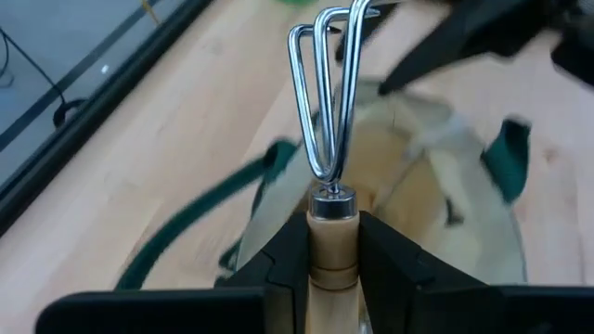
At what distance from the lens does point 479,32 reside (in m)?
0.14

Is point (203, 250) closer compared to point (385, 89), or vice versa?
point (385, 89)

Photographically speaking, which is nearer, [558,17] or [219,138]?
[558,17]

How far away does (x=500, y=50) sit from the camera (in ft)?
0.49

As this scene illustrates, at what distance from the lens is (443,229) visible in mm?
174

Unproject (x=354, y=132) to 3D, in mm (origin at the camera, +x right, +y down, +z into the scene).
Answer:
(36, -25, 197)

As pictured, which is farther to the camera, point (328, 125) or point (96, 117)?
point (96, 117)

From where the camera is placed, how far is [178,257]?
0.26 metres

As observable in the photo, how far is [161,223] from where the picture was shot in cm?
27.8

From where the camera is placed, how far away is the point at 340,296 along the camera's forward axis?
9.5 cm

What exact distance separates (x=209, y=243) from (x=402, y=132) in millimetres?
190

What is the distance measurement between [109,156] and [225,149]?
4.73 inches

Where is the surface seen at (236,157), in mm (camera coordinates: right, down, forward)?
(-66, -13, 315)

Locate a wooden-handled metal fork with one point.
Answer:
[324,93]

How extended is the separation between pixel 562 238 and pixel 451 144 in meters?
0.21

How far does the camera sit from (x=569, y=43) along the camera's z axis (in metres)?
0.14

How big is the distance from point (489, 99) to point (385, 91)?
0.982ft

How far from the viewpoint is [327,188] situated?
9.5cm
